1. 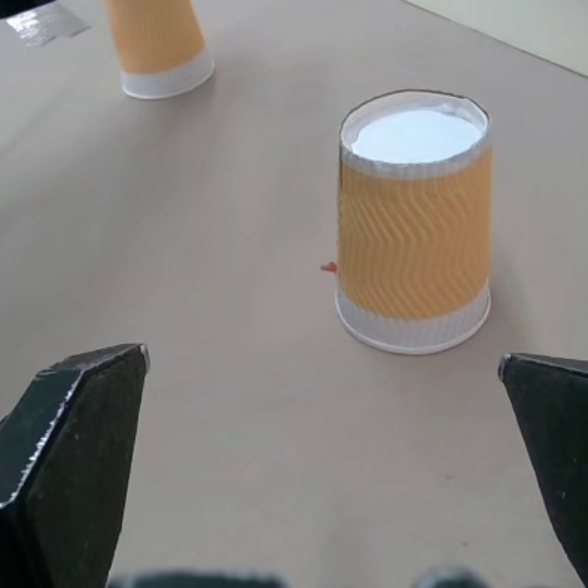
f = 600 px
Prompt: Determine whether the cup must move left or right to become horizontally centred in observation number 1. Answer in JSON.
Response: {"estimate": "left"}

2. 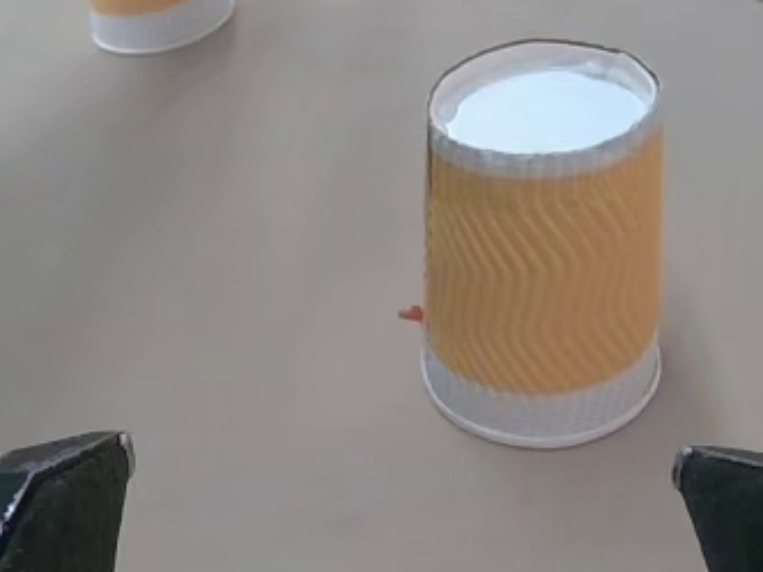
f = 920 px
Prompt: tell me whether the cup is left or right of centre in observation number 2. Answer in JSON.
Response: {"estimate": "right"}

